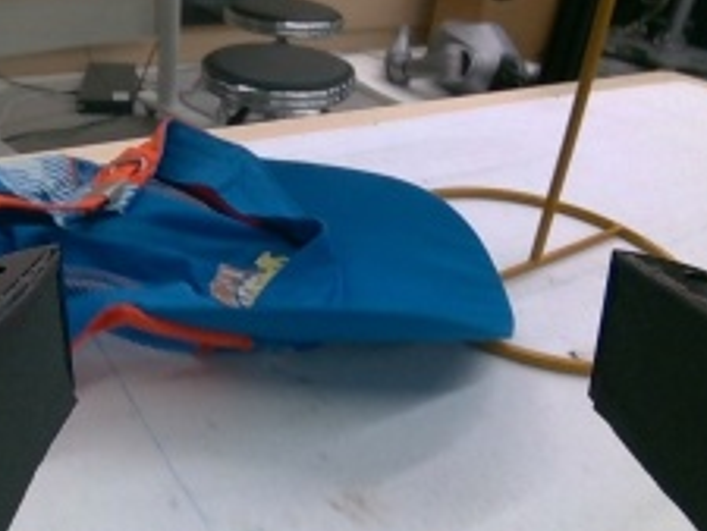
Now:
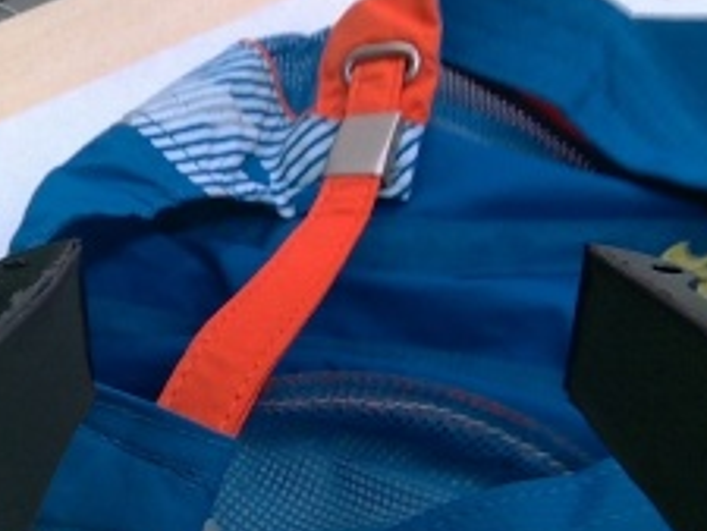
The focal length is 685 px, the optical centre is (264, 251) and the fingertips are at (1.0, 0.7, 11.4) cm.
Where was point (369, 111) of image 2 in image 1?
[113, 180]
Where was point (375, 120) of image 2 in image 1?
[115, 182]
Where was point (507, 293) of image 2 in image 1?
[161, 251]
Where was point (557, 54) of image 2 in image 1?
[217, 170]
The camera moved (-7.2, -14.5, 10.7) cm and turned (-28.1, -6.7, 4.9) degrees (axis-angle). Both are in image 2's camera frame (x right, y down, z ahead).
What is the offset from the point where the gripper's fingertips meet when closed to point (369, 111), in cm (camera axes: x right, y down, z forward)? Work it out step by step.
Match in image 1: (113, 180)
Lens distortion: small
With the camera's turn undone = (113, 180) rotated by (28.1, 6.7, -4.9) degrees = (154, -192)
Shift in y = -192 - 111 = -303 px
Pixels from centre = -192 - 251 = -443 px
Depth = (focal length * move down - pixels from centre * move ahead) / shift = (685 * (-14.5) - (-443) * 10.7) / (-303) = (-9932.5 - (-4740.1)) / (-303) = -5192.4 / (-303) = 17.1 cm
Right of the camera = (x - centre x) * depth / focal length = (369 - 264) * 17.1 / 685 = 2.6 cm
Down from the camera = (y - centre y) * depth / focal length = (111 - 251) * 17.1 / 685 = -3.5 cm
From the fingertips = (right, down, depth) - fingertips = (2.6, -3.5, 17.1) - (1.0, 0.7, 11.4) = (1.6, -4.2, 5.7) cm
Between the fingers? no
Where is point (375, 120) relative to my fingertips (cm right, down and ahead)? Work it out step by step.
Match in image 1: (115, 182)
Lens distortion: small
With the camera's turn undone = (115, 182) rotated by (28.1, 6.7, -4.9) degrees = (156, -189)
Shift in y = -189 - 120 = -309 px
Pixels from centre = -189 - 251 = -440 px
Depth = (focal length * move down - pixels from centre * move ahead) / shift = (685 * (-14.5) - (-440) * 10.7) / (-309) = (-9932.5 - (-4708)) / (-309) = -5224.5 / (-309) = 16.9 cm
Right of the camera = (x - centre x) * depth / focal length = (375 - 264) * 16.9 / 685 = 2.7 cm
Down from the camera = (y - centre y) * depth / focal length = (120 - 251) * 16.9 / 685 = -3.2 cm
From the fingertips = (right, down, depth) - fingertips = (2.7, -3.2, 16.9) - (1.0, 0.7, 11.4) = (1.7, -3.9, 5.5) cm
Between the fingers? no
